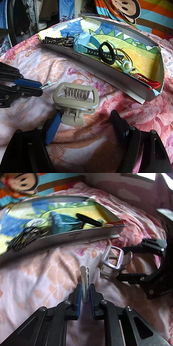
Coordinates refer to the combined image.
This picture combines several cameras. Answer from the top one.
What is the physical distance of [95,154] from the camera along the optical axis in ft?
0.200

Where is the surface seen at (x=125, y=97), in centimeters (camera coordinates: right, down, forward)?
(6.9, 1.9, 13.5)

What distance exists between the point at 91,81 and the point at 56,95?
6.9 cm

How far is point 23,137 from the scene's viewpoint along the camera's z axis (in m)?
0.051

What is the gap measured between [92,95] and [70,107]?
0.140 ft

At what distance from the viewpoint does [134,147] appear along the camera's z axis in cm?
4.2

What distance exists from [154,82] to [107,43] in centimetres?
11.5

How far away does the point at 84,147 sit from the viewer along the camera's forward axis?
72mm

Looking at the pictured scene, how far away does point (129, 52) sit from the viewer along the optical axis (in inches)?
7.24

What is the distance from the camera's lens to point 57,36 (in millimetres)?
229

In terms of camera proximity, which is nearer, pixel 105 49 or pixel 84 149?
pixel 84 149

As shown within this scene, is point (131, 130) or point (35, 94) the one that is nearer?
point (131, 130)

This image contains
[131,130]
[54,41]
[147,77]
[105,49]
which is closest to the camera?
[131,130]

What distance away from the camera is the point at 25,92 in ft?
0.323

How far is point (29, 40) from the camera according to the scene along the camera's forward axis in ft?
0.899

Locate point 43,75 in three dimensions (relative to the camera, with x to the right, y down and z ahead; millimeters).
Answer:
(-88, -23, 149)

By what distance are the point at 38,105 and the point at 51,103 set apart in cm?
2.3
